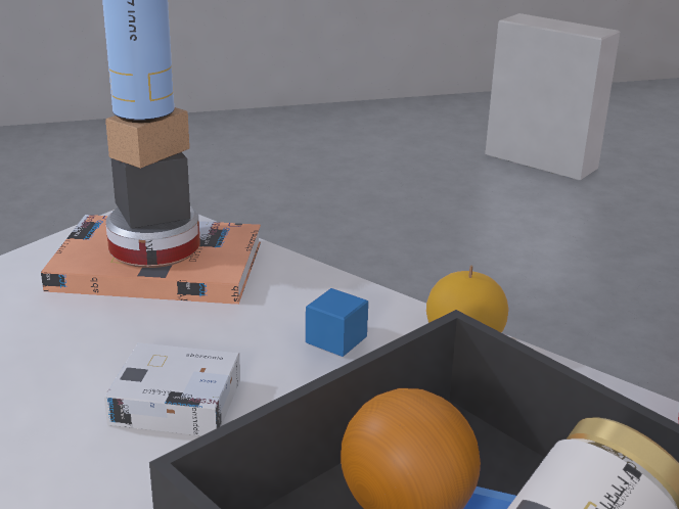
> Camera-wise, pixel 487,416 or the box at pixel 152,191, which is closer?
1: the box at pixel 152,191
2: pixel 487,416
2
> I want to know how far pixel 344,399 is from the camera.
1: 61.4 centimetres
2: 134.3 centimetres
1
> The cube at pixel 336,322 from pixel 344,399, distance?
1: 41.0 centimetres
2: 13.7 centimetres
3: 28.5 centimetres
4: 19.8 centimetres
2
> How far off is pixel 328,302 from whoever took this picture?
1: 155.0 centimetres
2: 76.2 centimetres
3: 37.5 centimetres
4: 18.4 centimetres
2
